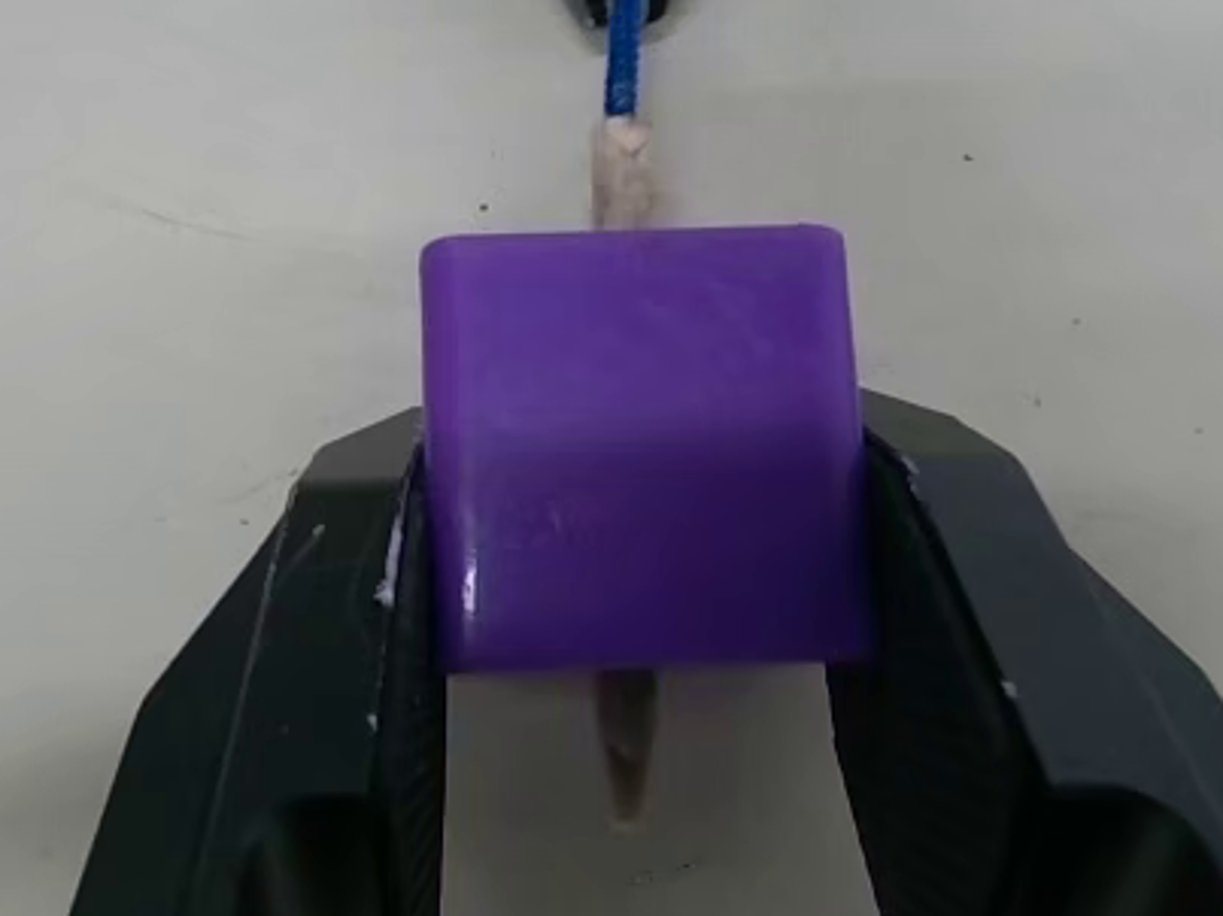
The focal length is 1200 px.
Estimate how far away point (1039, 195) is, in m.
0.11
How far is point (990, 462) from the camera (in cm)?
7.6
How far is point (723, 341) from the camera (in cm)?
7.9
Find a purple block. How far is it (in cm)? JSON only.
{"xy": [644, 429], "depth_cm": 7.8}
